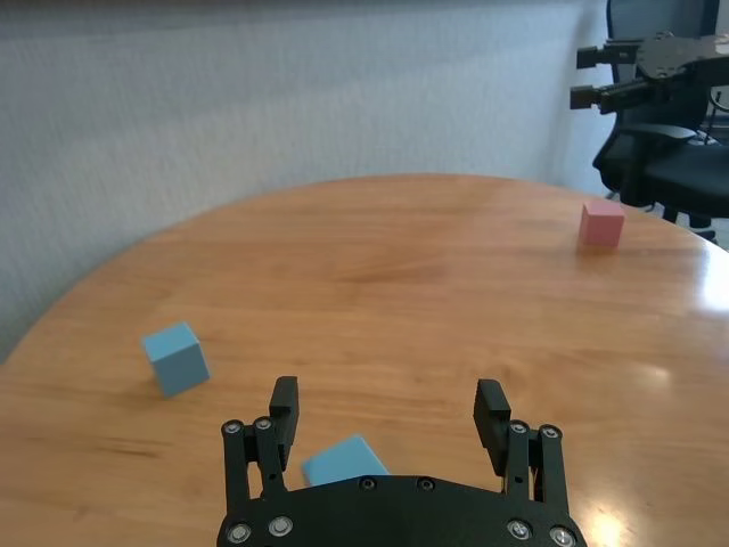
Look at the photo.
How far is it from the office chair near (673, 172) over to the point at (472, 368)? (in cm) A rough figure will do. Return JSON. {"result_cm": 163}
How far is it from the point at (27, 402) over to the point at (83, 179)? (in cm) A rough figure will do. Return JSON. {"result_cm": 26}
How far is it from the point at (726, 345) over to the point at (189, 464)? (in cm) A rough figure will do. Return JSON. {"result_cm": 33}
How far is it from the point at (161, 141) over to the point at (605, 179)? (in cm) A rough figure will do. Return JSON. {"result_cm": 168}
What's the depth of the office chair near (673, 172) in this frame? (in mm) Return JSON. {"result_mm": 1501}
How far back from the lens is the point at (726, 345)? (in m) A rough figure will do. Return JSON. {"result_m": 0.28}
